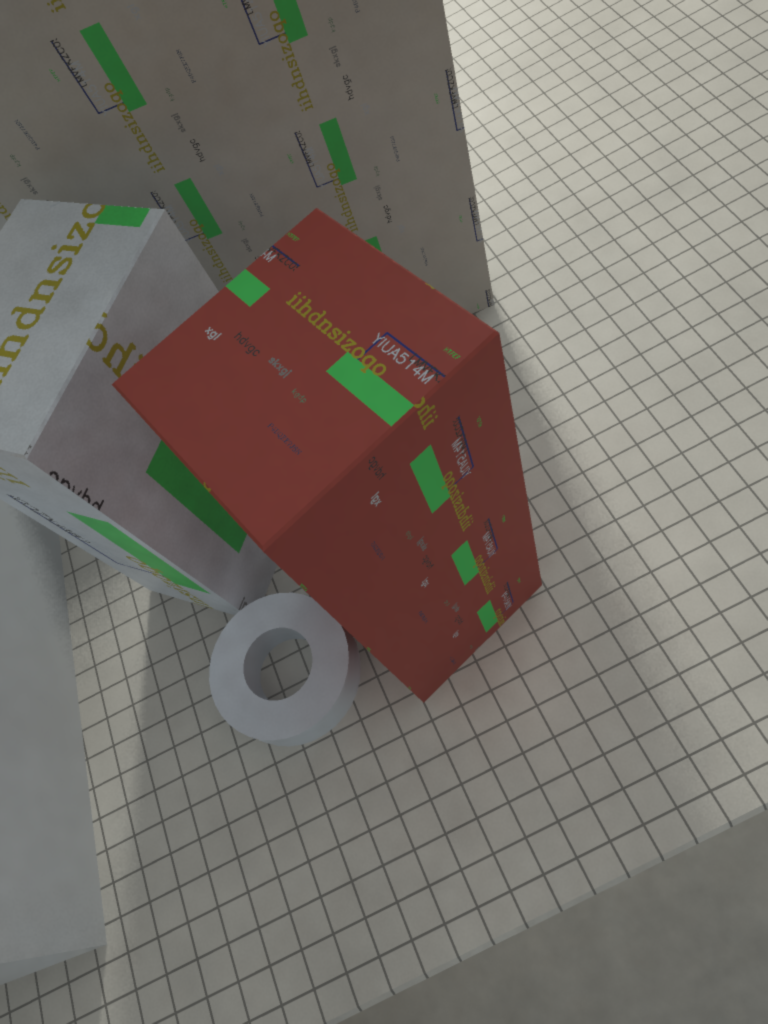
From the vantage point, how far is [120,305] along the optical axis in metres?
0.23

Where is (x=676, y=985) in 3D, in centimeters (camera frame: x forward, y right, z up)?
(78.3, 31.1, -50.3)

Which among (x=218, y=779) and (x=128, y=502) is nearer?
(x=128, y=502)

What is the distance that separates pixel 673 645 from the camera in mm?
302

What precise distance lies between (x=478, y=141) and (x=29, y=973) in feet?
1.60

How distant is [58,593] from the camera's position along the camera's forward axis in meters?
0.38

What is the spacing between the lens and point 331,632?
1.052 feet

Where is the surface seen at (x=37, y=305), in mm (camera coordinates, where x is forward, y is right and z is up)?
(235, -110, 66)

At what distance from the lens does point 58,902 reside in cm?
29.1

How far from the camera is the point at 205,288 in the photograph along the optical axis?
26.7cm

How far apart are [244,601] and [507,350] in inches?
7.24

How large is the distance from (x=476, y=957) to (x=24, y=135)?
2.930ft

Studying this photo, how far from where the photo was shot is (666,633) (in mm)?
305

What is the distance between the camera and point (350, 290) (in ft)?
0.60

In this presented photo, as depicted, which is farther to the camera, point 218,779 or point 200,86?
point 218,779

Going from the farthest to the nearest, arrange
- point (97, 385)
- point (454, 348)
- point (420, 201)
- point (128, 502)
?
1. point (420, 201)
2. point (128, 502)
3. point (97, 385)
4. point (454, 348)

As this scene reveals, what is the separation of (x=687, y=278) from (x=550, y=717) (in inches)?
9.09
